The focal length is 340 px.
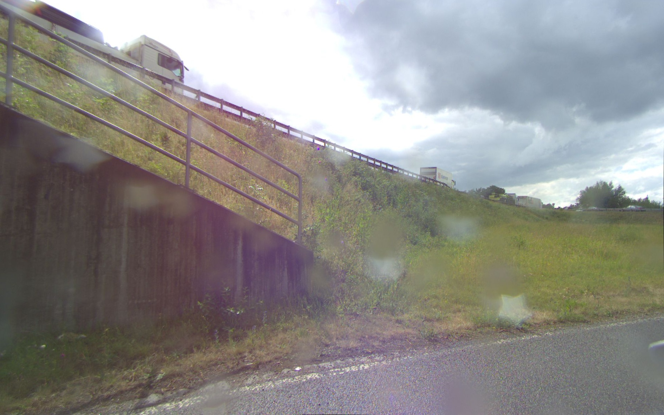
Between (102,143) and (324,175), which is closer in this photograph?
(102,143)

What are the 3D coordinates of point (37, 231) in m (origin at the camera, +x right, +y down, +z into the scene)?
(-3.69, 0.25, 4.23)

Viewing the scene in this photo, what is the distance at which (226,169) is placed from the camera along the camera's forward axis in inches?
324

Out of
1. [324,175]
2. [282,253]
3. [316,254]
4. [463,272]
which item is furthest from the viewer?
[324,175]

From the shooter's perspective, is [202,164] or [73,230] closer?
[73,230]

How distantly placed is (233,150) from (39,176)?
609 centimetres

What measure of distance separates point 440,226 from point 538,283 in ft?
31.6

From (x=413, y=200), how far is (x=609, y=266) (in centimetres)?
1135

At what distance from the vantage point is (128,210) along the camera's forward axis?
469 centimetres

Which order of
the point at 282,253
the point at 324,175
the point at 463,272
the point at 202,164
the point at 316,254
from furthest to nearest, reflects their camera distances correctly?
the point at 324,175
the point at 463,272
the point at 202,164
the point at 316,254
the point at 282,253

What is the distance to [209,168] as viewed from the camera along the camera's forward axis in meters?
7.80

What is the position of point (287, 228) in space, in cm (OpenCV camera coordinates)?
(-98, 37, 707)

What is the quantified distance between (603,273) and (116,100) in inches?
435

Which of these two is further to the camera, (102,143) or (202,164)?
(202,164)

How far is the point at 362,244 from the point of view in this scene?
8310 mm

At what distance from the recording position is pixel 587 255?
10.9 m

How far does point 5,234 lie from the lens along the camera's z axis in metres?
4.03

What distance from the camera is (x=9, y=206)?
4.05 metres

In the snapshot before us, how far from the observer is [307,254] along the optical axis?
5919 mm

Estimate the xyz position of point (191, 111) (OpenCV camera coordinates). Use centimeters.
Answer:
(-222, -146, 528)

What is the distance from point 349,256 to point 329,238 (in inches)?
47.0

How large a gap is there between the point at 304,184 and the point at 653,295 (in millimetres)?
9402

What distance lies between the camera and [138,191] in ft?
15.6
